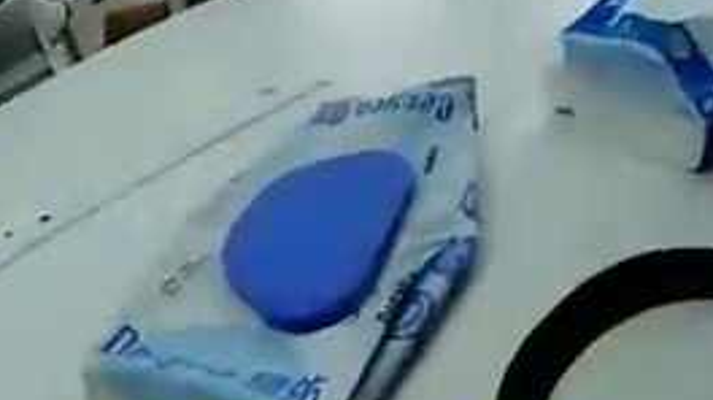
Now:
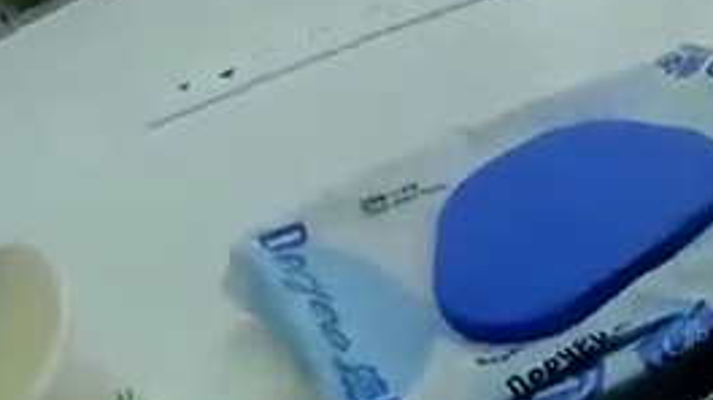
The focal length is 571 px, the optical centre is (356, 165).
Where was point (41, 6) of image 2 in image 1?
out of view
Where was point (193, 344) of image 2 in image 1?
out of view
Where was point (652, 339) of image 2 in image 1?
moved
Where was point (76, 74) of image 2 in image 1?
out of view
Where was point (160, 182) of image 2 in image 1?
out of view
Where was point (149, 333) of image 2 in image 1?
out of view
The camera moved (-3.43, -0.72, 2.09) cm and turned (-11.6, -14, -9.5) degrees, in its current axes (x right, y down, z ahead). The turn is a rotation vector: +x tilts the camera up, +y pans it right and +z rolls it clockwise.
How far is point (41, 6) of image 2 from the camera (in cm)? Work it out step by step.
Same point in image 1: out of view, so can't triangulate
Estimated depth ≈ 225.0 cm
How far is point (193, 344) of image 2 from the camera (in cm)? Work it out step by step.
Same point in image 1: out of view, so can't triangulate
Estimated depth ≈ 20.3 cm
